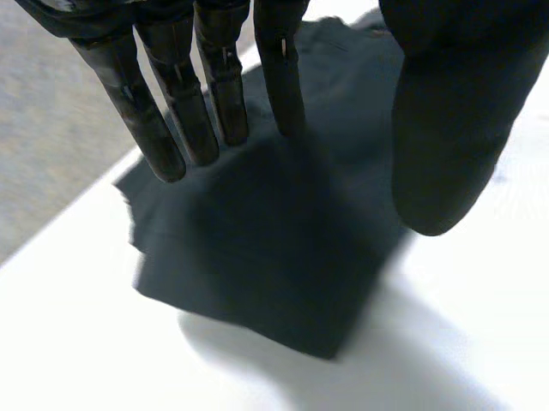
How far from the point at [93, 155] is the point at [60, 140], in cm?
~6.3 cm.
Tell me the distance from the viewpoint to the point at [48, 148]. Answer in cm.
~64.1 cm.
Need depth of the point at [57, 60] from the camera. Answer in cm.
~61.0 cm.
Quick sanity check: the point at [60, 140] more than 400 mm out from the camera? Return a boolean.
True
